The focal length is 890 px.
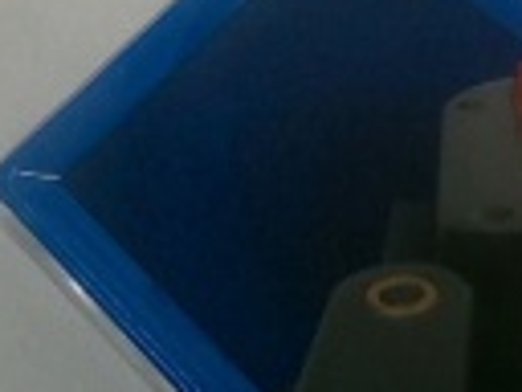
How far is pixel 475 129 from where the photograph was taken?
0.093 metres

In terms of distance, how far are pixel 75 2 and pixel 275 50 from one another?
5.1 cm

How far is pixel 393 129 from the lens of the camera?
5.43 inches

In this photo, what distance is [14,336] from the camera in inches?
6.49

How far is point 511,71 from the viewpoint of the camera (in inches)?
5.30

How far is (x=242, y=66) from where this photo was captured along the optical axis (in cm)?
14.8

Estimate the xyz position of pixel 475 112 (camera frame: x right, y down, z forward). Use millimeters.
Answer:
(24, -9, 99)

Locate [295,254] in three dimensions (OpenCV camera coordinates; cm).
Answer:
(0.6, 0.9, 13.7)

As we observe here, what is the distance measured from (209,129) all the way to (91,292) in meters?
0.030

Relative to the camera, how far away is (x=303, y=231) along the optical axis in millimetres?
138

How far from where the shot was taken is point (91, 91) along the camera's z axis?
153 mm

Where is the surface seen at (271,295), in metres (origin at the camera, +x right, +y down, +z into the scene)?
(0.002, 0.015, 0.137)

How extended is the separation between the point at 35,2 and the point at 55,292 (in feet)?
0.187

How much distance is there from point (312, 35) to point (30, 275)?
0.064 m

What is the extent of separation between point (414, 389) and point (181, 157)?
9.1 cm

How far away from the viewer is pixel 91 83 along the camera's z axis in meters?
0.153

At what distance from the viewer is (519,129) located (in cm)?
9.3
